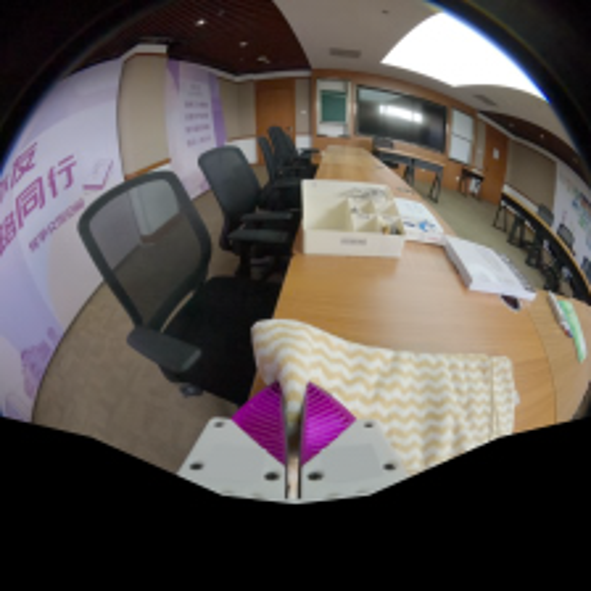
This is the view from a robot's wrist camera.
**Question:** Less than 500 millimetres from the camera: is that where pixel (238, 167) is? Reply YES or NO.
**Answer:** NO.

**Question:** What's the straight distance from pixel (238, 167) over to pixel (183, 207)?
**Answer:** 596 millimetres.

**Question:** How far does the camera sit from pixel (331, 244)?
**Answer:** 451 millimetres.

**Question:** How far is pixel (191, 207) from where the picture was taken?
**Answer:** 777 millimetres.

**Question:** In this picture, how far from the camera is pixel (402, 336)?
**Answer:** 306 millimetres.

